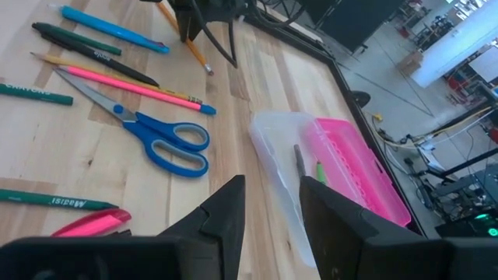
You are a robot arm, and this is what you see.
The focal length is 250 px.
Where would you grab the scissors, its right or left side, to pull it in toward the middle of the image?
right
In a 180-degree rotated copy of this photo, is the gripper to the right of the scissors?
no
